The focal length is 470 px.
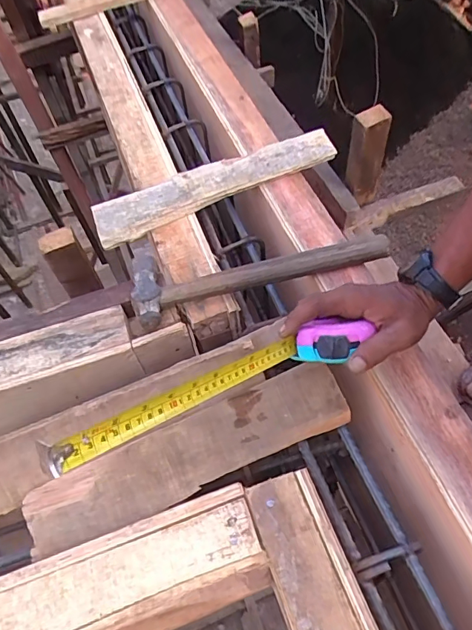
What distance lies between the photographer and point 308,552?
41.9 cm

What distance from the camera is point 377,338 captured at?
0.433 metres

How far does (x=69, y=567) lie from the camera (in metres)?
0.434

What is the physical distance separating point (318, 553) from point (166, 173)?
534mm

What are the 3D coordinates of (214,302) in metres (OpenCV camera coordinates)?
(-0.026, -0.015, 0.565)

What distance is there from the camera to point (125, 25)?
1040 mm

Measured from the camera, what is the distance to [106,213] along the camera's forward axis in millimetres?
638

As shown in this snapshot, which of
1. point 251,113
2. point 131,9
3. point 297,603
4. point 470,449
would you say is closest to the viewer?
point 297,603

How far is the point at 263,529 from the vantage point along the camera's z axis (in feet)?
1.431

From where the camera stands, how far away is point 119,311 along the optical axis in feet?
1.848

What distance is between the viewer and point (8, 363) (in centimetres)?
54.2

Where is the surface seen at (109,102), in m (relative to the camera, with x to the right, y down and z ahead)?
(-0.216, -0.363, 0.797)

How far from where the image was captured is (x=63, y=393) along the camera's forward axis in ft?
1.876

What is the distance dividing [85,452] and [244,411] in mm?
236

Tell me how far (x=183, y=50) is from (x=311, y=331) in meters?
0.708

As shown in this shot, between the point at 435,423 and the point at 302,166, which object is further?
the point at 302,166

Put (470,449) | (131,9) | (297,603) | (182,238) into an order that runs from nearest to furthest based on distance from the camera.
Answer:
1. (297,603)
2. (470,449)
3. (182,238)
4. (131,9)

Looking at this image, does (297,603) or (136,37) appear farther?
(136,37)

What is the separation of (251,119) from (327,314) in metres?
0.442

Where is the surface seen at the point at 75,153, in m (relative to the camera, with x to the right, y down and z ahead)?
(-0.711, -0.714, 2.060)

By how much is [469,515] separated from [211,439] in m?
0.252

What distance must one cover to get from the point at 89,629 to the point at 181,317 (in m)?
0.323
